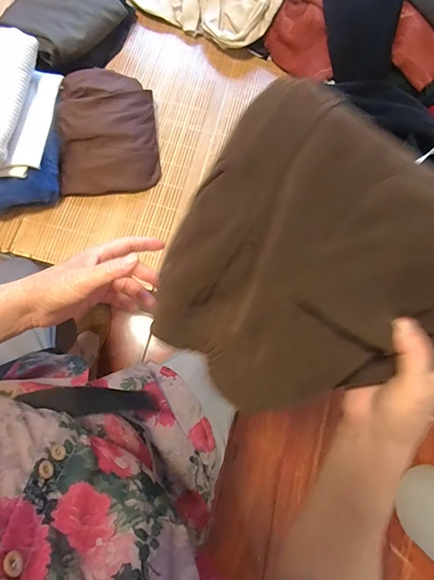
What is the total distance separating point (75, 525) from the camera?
0.262 metres

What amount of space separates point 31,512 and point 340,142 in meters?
0.327

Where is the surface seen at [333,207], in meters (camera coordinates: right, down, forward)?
(0.083, -0.060, 0.252)

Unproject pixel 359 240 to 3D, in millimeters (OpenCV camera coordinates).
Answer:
(99, -35, 249)

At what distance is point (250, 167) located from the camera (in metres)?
0.265

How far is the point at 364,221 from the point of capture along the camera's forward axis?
0.812 feet

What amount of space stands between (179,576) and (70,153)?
2.164ft

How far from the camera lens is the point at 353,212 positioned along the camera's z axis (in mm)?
249

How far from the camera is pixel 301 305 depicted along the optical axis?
0.272 metres

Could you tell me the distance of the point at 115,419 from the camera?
40.8cm

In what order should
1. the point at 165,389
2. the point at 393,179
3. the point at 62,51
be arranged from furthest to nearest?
the point at 62,51 > the point at 165,389 > the point at 393,179

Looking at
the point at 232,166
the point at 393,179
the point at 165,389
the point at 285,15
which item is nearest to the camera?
the point at 393,179

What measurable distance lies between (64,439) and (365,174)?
315mm

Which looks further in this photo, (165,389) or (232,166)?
(165,389)

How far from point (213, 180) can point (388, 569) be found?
3.848 feet

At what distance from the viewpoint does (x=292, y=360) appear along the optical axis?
0.293 metres

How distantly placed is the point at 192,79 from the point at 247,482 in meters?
1.004

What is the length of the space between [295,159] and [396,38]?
64.5 centimetres

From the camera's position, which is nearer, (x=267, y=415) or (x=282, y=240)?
(x=282, y=240)

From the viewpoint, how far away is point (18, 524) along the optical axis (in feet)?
0.767

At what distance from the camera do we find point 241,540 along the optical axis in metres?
0.941

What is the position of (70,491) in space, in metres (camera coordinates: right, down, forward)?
(-0.111, 0.149, 0.280)
